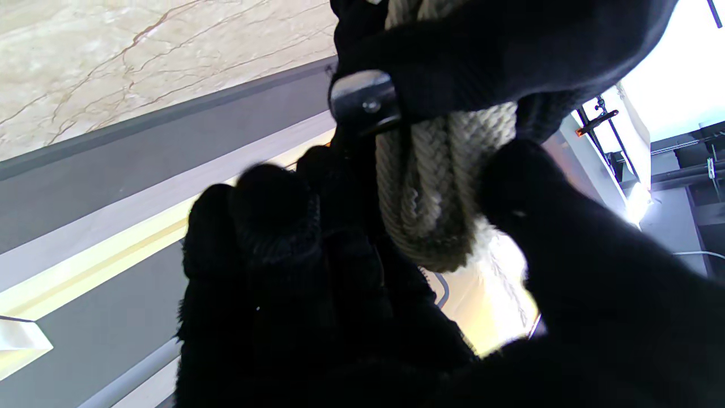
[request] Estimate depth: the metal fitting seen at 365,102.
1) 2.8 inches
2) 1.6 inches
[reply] 1
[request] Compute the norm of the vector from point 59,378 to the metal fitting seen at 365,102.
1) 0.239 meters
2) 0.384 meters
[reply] 2
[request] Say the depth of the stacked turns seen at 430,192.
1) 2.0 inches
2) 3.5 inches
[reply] 2
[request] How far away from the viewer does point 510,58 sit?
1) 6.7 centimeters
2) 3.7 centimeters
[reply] 1
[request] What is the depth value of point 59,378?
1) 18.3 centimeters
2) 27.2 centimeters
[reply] 2
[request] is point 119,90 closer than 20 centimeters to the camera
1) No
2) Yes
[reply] 1
